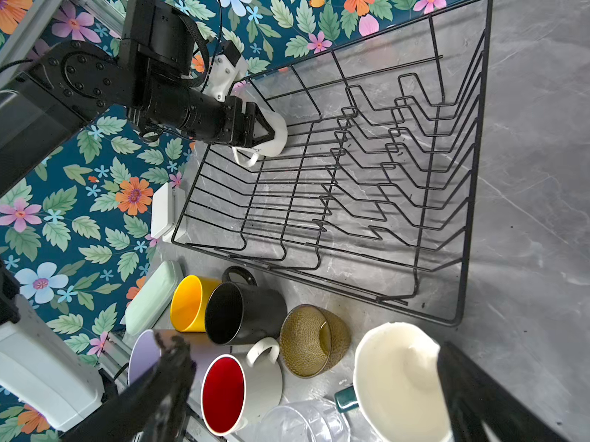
Checking the point at (518,28) against the point at (286,86), the farther from the camera turns out to be the point at (286,86).
Given the point at (443,270) and the point at (256,31), the farther one from the lens is the point at (256,31).
From the camera's viewpoint, the farther of the point at (125,407) and the point at (565,424) is the point at (565,424).
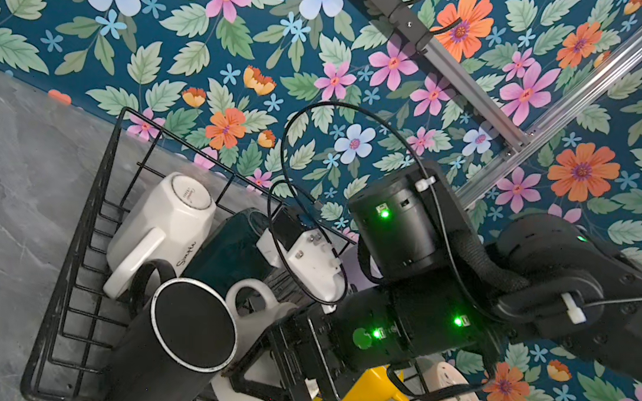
Checking the point at (436,63) against the point at (576,52), the farther from the camera turns out to be the point at (576,52).
Given the point at (531,244) and the point at (580,112), the farther one from the lens is the point at (580,112).
From the camera's viewpoint, the farther of the point at (477,178) and the point at (71,334) is the point at (477,178).
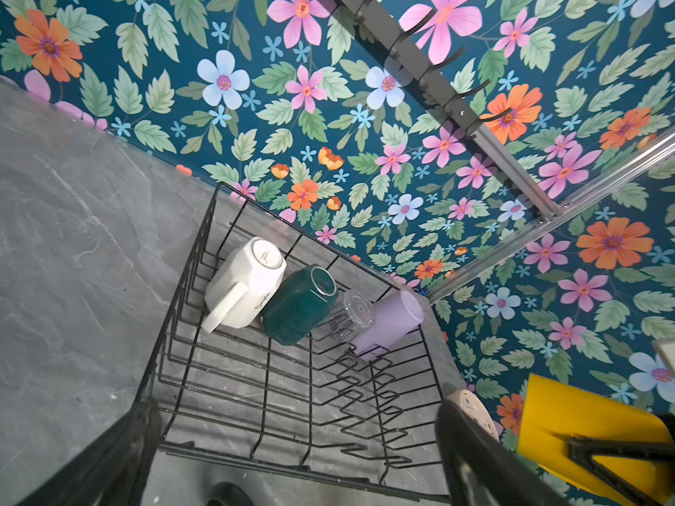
Checking the point at (433,482) against the point at (574,157), the farther from the camera turns out to be the point at (574,157).
Given the point at (608,333) and the point at (353,92), the farther one from the lens is the point at (608,333).
From the camera's viewpoint, the farther of the point at (267,82) and the point at (106,265) is the point at (267,82).
